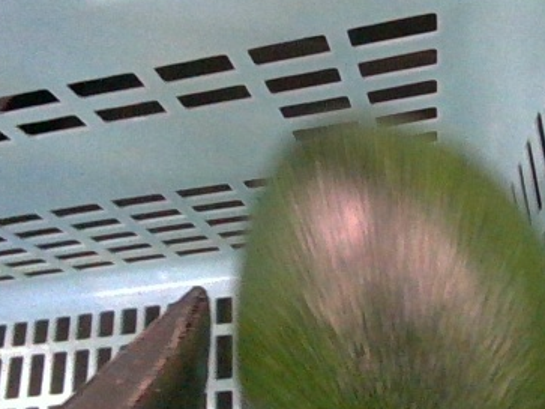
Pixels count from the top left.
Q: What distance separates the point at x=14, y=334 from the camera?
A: Approximately 36.2 centimetres
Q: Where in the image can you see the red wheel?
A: No red wheel in view
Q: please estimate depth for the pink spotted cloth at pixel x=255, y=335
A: Pink spotted cloth not found
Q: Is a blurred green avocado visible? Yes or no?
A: Yes
